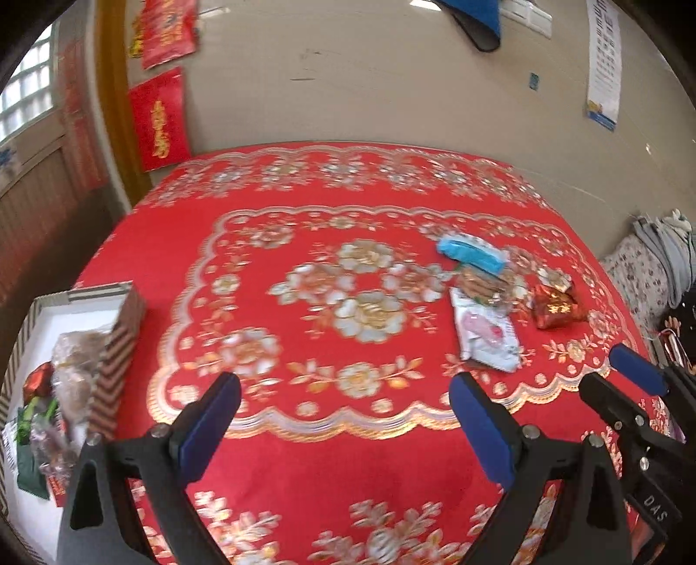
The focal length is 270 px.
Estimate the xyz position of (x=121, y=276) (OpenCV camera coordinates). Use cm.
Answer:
(-28.3, -2.9, 25.0)

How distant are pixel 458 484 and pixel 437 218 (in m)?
0.31

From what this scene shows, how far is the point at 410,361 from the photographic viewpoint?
0.655 feet

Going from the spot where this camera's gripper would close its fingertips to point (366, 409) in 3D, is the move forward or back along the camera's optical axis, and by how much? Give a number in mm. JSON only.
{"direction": "forward", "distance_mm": 44}

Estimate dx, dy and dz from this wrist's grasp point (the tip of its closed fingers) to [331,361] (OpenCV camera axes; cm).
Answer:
(-0.9, 1.2, 6.7)

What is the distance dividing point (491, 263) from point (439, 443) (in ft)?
0.62

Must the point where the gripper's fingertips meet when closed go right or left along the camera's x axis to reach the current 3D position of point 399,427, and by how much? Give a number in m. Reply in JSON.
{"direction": "right", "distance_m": 0.038}

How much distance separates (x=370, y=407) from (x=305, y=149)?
0.52 metres

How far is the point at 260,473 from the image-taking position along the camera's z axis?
0.14 metres

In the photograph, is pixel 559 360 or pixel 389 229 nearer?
pixel 559 360

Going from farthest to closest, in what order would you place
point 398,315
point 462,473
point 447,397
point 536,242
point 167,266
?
point 536,242, point 167,266, point 398,315, point 447,397, point 462,473

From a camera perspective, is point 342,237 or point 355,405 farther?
point 342,237

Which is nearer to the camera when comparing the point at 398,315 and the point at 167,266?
the point at 398,315

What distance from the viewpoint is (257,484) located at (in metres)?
0.14

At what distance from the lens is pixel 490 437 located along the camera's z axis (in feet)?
0.23

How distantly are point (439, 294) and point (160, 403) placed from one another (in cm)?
26.6

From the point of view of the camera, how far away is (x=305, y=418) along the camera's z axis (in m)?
0.17

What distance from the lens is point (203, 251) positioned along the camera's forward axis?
0.908 ft

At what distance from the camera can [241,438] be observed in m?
0.15

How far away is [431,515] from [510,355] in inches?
5.37

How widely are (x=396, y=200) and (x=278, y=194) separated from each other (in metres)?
0.17

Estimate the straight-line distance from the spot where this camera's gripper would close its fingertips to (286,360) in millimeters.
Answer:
80

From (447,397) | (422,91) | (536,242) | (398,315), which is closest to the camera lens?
(447,397)

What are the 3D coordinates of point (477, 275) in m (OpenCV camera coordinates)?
(0.121, -0.021, 0.219)

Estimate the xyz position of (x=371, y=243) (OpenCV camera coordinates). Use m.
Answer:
(0.030, -0.062, 0.292)

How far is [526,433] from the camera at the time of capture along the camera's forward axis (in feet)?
0.21

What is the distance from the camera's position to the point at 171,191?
391mm
